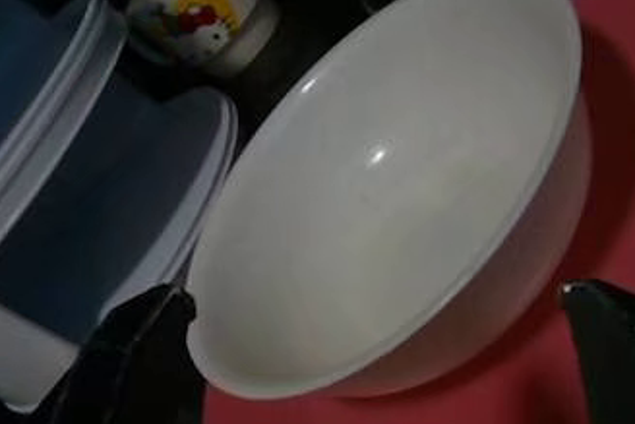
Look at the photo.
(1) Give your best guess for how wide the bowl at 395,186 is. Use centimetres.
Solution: 12.9 centimetres.
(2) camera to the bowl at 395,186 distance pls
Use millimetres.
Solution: 268 millimetres.
